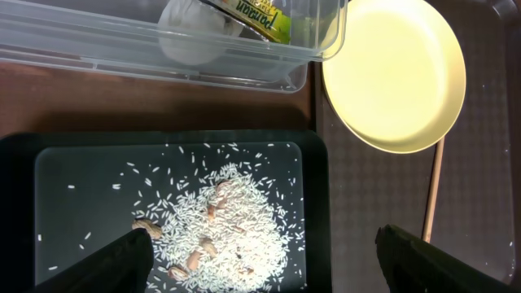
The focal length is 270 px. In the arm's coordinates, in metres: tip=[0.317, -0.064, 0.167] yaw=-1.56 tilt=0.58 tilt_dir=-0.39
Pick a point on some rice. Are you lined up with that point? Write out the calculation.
Rice: pixel (224, 220)
Spot straight below the gripper: (218, 192)
Offset right in the picture ≈ 0.006 m
Offset up in the picture ≈ -0.027 m
Picture right, in the arm's axes = (cos(yaw), sin(yaw)) = (cos(-1.56), sin(-1.56)) = (0.011, -1.000)
Picture up, in the arm's axes = (-sin(yaw), cos(yaw)) = (1.000, 0.011)
Move = offset right × picture right + offset up × picture up = 0.006 × (0.011, -1.000) + (-0.027) × (1.000, 0.011) = (-0.027, -0.006) m
Goal = tip + move = (0.317, -0.064) + (-0.027, -0.006) = (0.290, -0.070) m
Distance to move = √((-0.027)² + (-0.006)²) = 0.028 m
Lined up (within 0.02 m)? 0.028 ≥ 0.02, so no
